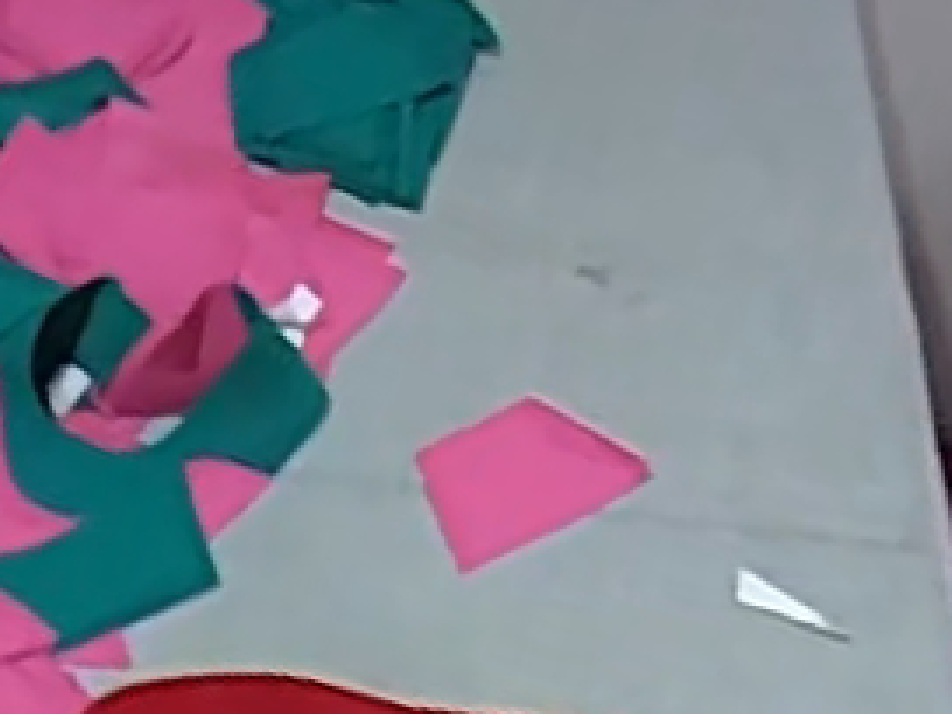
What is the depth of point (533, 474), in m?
0.764
